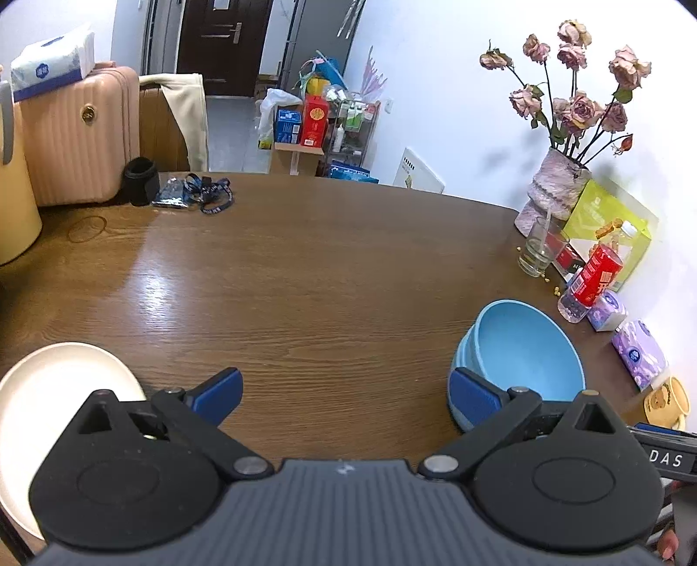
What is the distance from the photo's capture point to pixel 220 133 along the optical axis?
2.784 m

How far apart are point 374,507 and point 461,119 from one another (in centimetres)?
139.1

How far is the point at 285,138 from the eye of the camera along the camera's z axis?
1.816m

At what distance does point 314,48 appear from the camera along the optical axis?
7.655 ft

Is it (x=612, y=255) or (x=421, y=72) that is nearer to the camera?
(x=612, y=255)

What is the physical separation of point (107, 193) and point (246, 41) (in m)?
4.468

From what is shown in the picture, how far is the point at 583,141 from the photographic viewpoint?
594 mm

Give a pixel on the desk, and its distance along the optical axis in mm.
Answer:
(305, 269), 460 mm

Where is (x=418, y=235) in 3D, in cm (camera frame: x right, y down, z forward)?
(13.4, -10.5, 60.2)

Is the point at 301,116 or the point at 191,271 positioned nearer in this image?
the point at 191,271

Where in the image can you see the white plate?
(48, 401)

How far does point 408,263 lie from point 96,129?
569 millimetres

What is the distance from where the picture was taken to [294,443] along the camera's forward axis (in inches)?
11.10

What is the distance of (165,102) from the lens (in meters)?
0.575

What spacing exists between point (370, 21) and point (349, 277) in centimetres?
261.5

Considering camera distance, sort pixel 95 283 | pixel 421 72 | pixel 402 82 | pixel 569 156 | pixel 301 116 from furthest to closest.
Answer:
pixel 301 116, pixel 402 82, pixel 421 72, pixel 569 156, pixel 95 283

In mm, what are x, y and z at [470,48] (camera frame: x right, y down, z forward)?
(510, -1010, 1009)

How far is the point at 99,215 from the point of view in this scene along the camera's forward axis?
43.6 centimetres

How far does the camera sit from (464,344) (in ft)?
1.008

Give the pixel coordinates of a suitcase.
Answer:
(79, 134)
